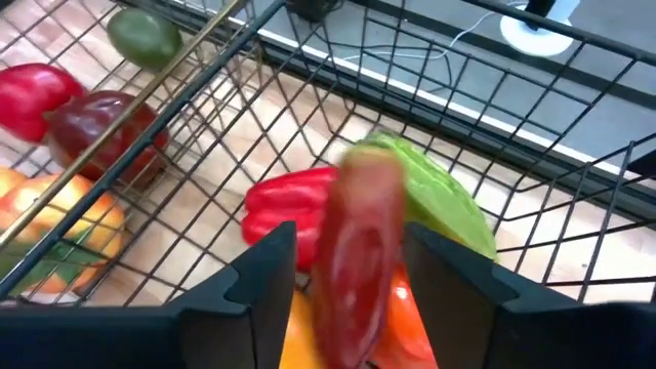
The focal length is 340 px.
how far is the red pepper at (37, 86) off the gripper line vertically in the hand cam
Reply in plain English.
Viewed through the wrist-mounted camera, the red pepper at (37, 86) is displaced vertically from the gripper's boresight by 3.5 centimeters up.
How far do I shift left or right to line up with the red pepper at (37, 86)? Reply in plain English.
The left/right displacement of the red pepper at (37, 86) relative to the tool tip is 24.1 centimeters to the left.
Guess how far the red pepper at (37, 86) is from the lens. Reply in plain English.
The distance between the lens and the red pepper at (37, 86) is 26.3 centimeters.
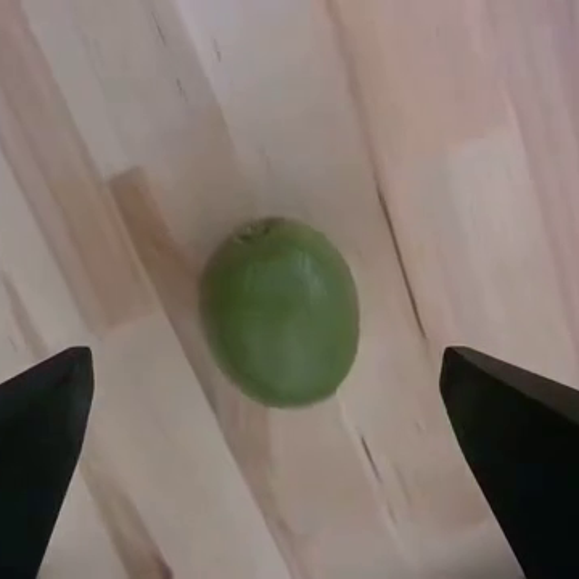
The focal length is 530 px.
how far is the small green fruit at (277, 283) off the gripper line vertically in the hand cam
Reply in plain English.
Viewed through the wrist-mounted camera, the small green fruit at (277, 283) is displaced vertically from the gripper's boresight by 0.4 centimeters up.
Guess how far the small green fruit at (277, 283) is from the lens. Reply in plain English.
The distance between the lens and the small green fruit at (277, 283) is 14.8 centimeters.
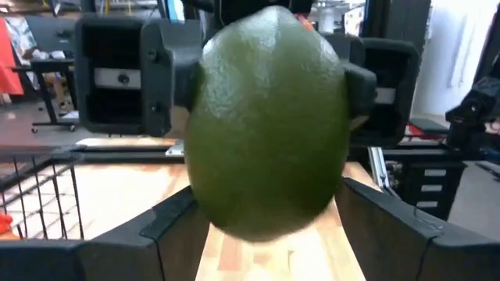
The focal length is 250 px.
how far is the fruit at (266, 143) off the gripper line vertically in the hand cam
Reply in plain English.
Viewed through the wrist-mounted camera, the fruit at (266, 143) is displaced vertically from the gripper's boresight by 3.2 centimeters up.
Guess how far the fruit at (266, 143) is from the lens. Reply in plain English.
The distance between the lens and the fruit at (266, 143) is 6.9 centimeters.
